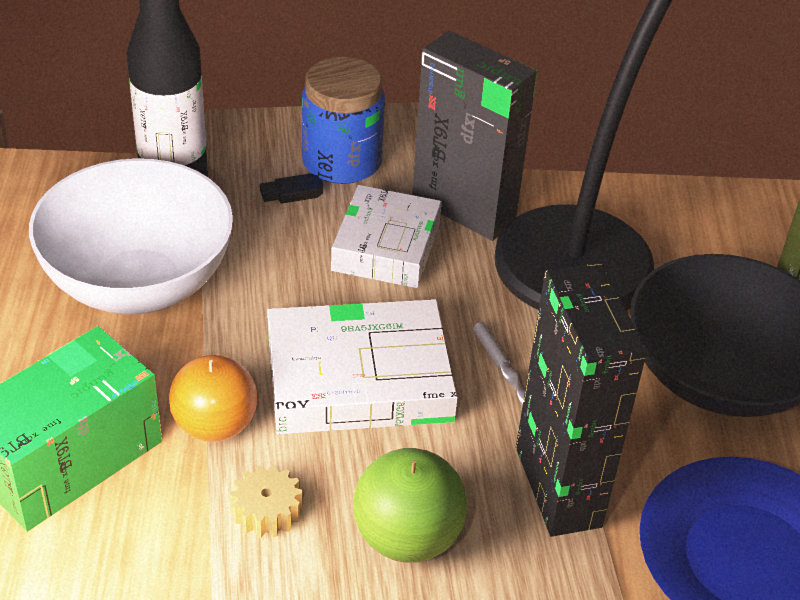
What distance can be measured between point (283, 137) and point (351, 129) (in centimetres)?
11.5

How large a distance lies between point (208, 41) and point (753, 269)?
1874 millimetres

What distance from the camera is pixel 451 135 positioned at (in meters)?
1.14

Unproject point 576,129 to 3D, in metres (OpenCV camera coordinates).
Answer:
(0.340, -0.328, 2.633)

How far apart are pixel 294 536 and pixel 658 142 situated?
1818 millimetres

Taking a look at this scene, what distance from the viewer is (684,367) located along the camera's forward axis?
1.09 metres

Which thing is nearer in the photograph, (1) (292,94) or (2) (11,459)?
(2) (11,459)

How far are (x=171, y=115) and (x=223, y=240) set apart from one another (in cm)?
13.2

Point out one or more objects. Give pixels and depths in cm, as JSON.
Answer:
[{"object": "jar", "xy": [343, 120], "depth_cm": 117.5}]

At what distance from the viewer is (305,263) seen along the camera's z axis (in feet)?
3.79

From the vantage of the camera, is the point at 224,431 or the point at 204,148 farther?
the point at 204,148

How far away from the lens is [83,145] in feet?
8.28

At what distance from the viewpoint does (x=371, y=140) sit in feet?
3.95

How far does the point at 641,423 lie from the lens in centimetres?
104.7

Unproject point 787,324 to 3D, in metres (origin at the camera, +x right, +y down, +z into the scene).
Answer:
(0.312, 0.020, 1.102)

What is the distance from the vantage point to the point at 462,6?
292.5 centimetres

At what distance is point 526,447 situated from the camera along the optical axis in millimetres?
991

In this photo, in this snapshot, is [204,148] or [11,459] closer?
[11,459]
